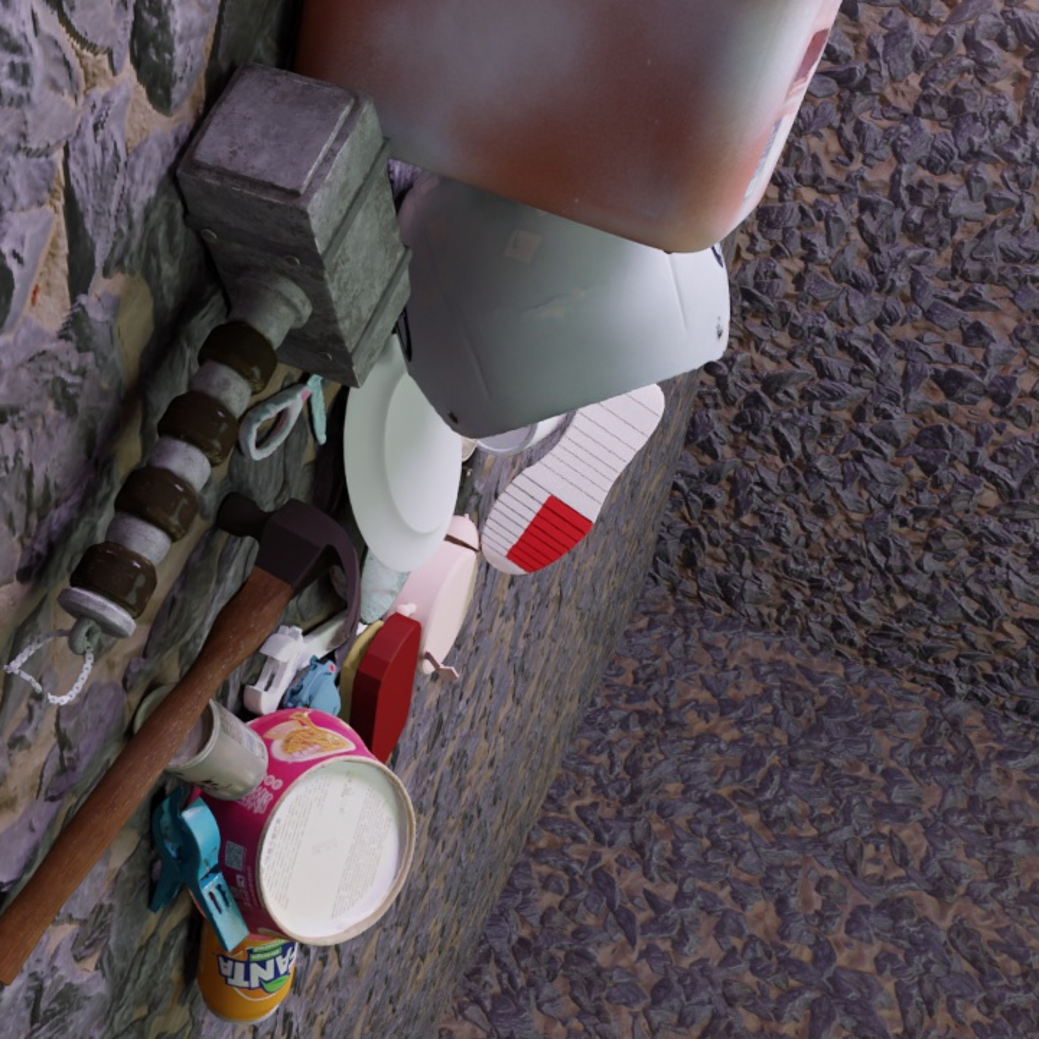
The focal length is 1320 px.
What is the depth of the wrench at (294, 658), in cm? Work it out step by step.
Edges: (340, 614), (250, 713)
True size parallel to the image plane ≈ 11.0 cm
Size in the image = √((340 − 250)² + (713 − 614)²) = 134 px
Depth = focal length × true size ÷ size in the image = 1320 × 11.0 ÷ 134 = 108.4 cm
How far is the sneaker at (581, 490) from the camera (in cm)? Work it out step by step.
Edges: (662, 390), (492, 566)
True size parallel to the image plane ≈ 24.7 cm
Size in the image = √((662 − 492)² + (566 − 390)²) = 245 px
Depth = focal length × true size ÷ size in the image = 1320 × 24.7 ÷ 245 = 133.1 cm
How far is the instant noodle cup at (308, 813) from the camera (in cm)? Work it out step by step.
Edges: (311, 709), (313, 946)
True size parallel to the image plane ≈ 17.3 cm
Size in the image = √((313 − 311)² + (946 − 709)²) = 237 px
Depth = focal length × true size ÷ size in the image = 1320 × 17.3 ÷ 237 = 96.4 cm
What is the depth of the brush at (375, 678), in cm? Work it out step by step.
Edges: (402, 613), (373, 756)
True size parallel to the image plane ≈ 12.7 cm
Size in the image = √((402 − 373)² + (756 − 613)²) = 146 px
Depth = focal length × true size ÷ size in the image = 1320 × 12.7 ÷ 146 = 114.8 cm
